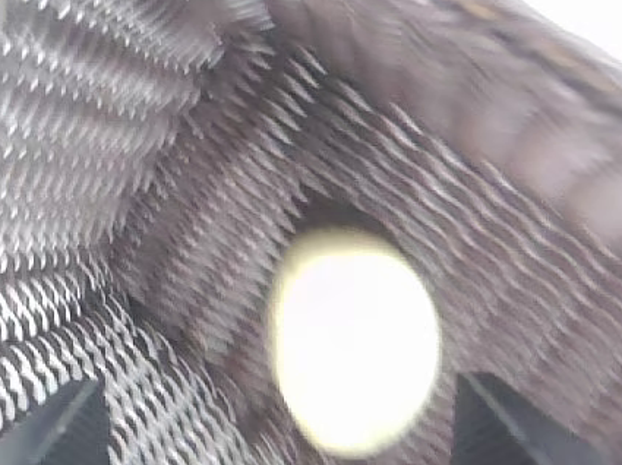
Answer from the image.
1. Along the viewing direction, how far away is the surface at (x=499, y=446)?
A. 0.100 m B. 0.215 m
A.
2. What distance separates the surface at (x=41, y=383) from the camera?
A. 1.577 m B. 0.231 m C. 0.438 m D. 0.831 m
B.
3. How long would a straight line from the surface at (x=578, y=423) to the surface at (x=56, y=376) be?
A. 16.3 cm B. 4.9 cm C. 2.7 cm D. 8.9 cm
A.
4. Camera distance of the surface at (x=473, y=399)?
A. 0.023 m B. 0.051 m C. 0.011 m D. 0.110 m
D.
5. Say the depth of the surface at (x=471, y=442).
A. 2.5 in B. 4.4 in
B.
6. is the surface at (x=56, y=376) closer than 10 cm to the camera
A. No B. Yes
A.
